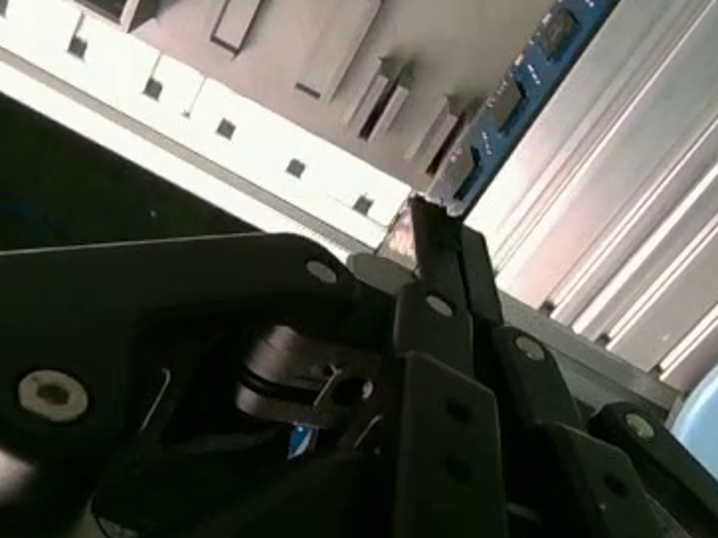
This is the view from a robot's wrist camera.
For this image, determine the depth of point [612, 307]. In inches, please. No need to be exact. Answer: Point [612, 307] sits about 17 in away.
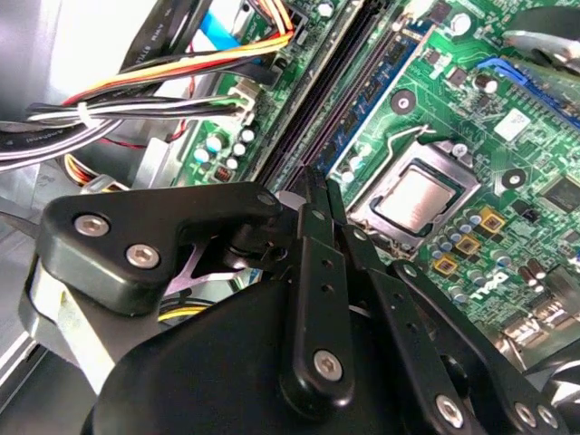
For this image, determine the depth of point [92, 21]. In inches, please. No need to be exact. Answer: Point [92, 21] sits about 7 in away.
